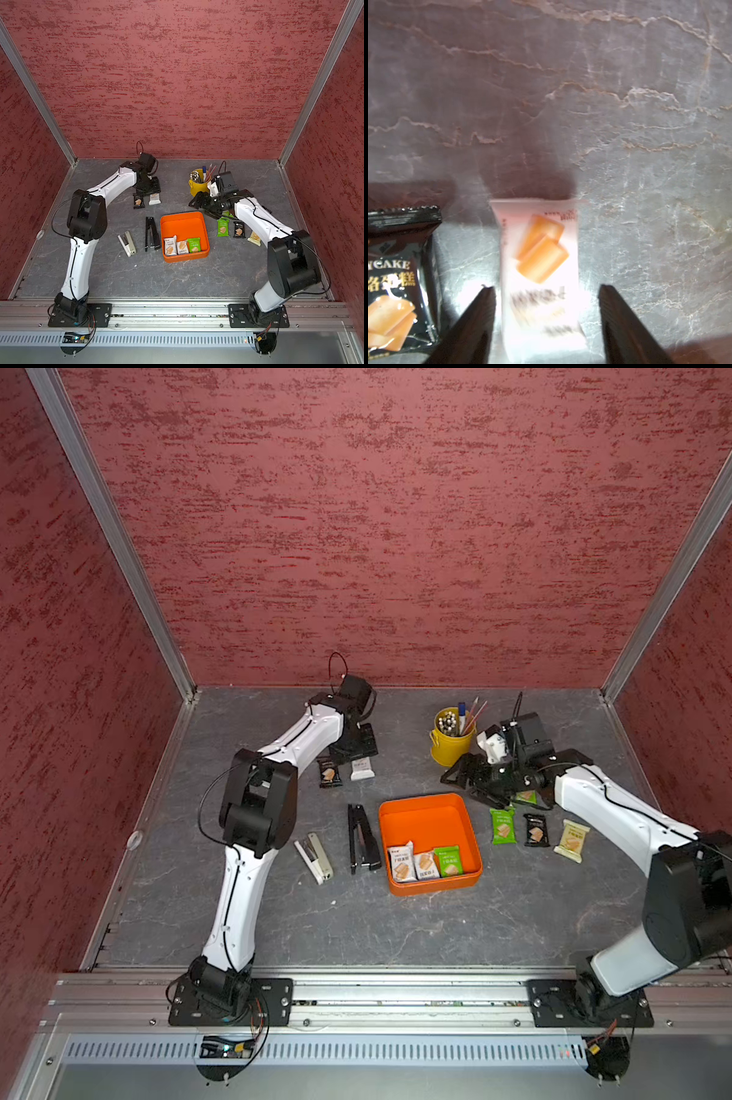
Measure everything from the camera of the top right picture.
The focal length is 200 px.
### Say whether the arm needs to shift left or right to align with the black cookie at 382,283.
Left

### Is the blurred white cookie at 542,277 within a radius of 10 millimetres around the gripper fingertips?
No

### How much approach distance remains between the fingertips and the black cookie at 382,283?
~5 millimetres

